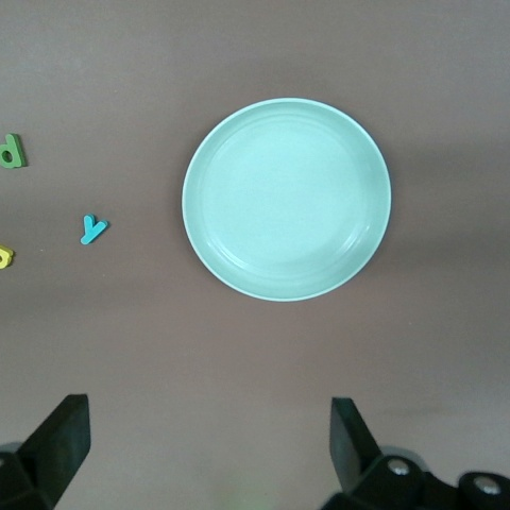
<question>Along the gripper frame's vertical axis, how far is the blue plate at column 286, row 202 from where the gripper points in cm? Format: JSON Use signs: + is up.</question>
<answer>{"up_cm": 8.5}</answer>
<question>The blue plate: left or right of the hand? Format: JSON</question>
<answer>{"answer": "right"}</answer>
<question>Would the hand remain short of the blue plate following a 10 cm forward move along its axis? Format: JSON</question>
<answer>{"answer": true}</answer>
